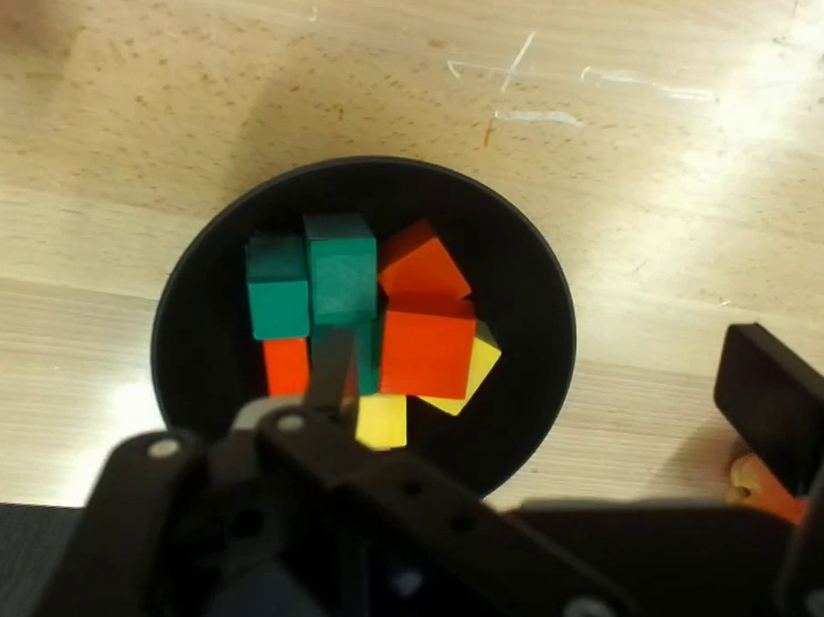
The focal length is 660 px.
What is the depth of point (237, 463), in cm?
11.1
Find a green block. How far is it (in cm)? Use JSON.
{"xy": [342, 240], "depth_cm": 26.3}
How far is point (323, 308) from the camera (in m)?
0.27
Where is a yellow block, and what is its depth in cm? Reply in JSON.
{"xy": [382, 422], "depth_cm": 29.9}
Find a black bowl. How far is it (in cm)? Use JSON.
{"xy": [477, 444], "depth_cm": 30.9}
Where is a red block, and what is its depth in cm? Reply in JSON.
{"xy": [429, 321], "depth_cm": 27.2}
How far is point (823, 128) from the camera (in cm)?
32.6
